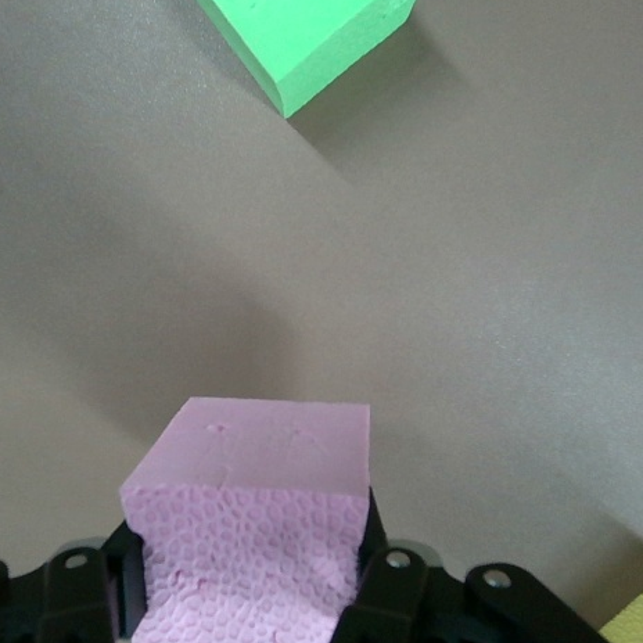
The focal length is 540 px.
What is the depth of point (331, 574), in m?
0.126
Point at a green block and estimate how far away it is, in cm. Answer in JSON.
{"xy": [295, 39], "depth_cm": 15.7}
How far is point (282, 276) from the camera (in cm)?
22.9
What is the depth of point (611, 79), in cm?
20.7
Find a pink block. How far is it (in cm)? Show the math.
Pixel: (247, 499)
Opposite edges: (130, 526), (363, 526)
Span in the image = 363 − 130 = 233 px
Real span ≈ 5.6 cm
Distance = focal length × real span / span in the image = 540 × 5.6 / 233 = 13.0 cm
